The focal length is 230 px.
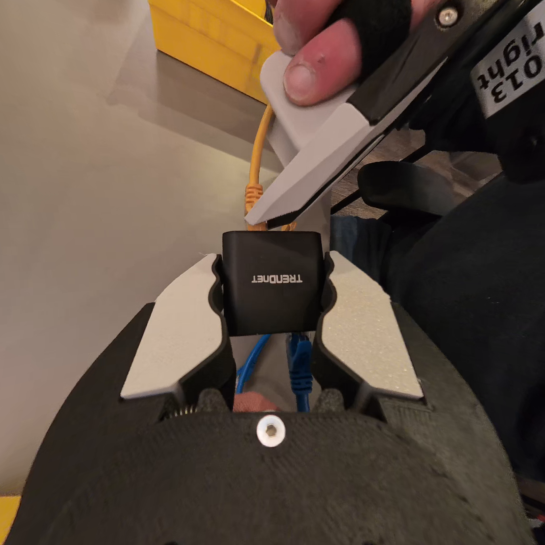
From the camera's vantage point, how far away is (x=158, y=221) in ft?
0.885

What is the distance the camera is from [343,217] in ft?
1.401

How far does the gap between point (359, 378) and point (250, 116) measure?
1.359 feet

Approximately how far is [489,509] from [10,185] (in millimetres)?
370

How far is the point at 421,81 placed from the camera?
0.288 ft

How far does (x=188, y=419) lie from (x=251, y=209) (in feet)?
0.286

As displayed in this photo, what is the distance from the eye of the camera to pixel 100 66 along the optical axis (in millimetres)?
289

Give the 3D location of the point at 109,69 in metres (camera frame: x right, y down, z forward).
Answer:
(-0.208, -0.260, 0.293)

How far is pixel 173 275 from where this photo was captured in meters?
0.262

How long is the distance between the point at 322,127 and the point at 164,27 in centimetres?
36.6

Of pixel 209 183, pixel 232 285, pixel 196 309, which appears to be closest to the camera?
pixel 196 309

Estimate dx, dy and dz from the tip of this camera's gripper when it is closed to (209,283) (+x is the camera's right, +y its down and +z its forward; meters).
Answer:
(-0.028, 0.015, -0.043)

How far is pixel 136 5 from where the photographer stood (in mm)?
333

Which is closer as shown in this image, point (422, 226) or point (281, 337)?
point (281, 337)

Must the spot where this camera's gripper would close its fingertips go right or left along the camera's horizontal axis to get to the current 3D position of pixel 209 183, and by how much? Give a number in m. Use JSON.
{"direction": "left", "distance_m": 0.086}

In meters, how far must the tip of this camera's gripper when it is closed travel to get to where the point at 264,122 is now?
0.079

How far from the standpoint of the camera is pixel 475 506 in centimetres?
4.2

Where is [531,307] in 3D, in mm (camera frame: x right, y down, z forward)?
(249, 33, 220)

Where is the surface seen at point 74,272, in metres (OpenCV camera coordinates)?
(-0.196, 0.000, 0.226)

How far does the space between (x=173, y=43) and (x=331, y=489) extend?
0.469m

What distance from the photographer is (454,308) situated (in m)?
0.266

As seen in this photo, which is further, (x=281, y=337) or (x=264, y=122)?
(x=281, y=337)

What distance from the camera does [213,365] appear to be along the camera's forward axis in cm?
6.9

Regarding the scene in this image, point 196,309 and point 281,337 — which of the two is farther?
point 281,337

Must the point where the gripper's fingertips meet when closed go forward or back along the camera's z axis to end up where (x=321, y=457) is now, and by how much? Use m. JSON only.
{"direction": "back", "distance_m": 0.098}

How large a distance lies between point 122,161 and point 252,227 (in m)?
0.248

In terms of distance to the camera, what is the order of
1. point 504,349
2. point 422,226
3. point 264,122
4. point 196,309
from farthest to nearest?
point 422,226
point 504,349
point 264,122
point 196,309
